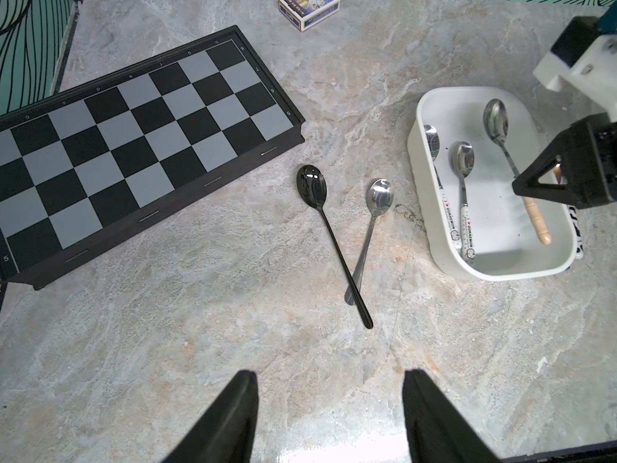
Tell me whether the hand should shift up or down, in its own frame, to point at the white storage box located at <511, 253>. It's down in the gripper's frame.
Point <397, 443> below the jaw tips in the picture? Yes.
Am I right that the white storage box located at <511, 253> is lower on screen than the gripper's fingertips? No.
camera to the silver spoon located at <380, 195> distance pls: About 341 mm.
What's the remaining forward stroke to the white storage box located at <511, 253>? Something like 243 mm.
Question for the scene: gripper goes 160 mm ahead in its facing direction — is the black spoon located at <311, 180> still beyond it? Yes.
